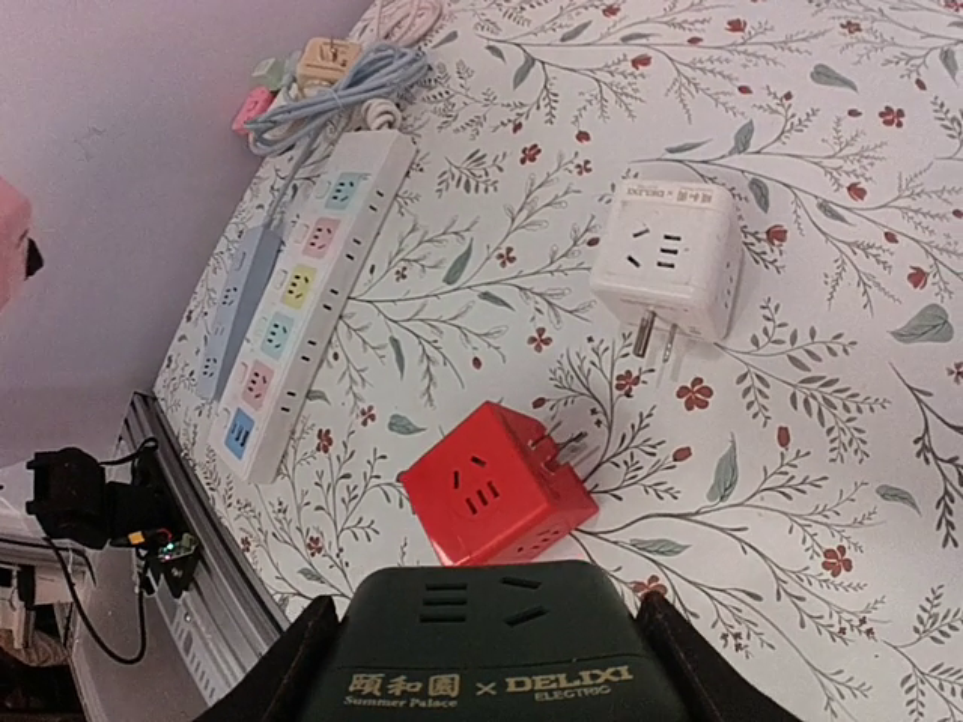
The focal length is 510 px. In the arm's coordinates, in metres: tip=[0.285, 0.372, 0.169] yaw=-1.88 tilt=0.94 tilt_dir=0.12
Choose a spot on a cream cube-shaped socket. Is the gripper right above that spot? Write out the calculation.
Cream cube-shaped socket: pixel (670, 254)
Where the gripper would land: (488, 623)
Error right in the picture ≈ 0.036 m
Error up in the picture ≈ 0.126 m
Picture right, in the arm's axes = (cos(yaw), sin(yaw)) = (cos(-1.88), sin(-1.88)) = (-0.304, -0.953)
Picture up, in the arm's axes = (-sin(yaw), cos(yaw)) = (0.953, -0.304)
Move = error right × picture right + error up × picture up = 0.036 × (-0.304, -0.953) + 0.126 × (0.953, -0.304) = (0.109, -0.073) m
Target = tip + move = (0.285, 0.372) + (0.109, -0.073) = (0.394, 0.299) m
Distance to move = √(0.109² + (-0.073)²) = 0.131 m
Lined up (within 0.02 m)? 0.131 ≥ 0.02, so no
